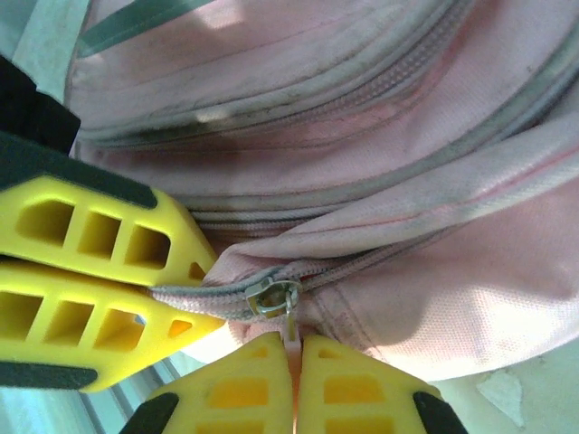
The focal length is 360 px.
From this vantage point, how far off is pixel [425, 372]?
93 millimetres
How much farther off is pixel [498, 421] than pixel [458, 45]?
25 millimetres
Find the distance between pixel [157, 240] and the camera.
98 millimetres
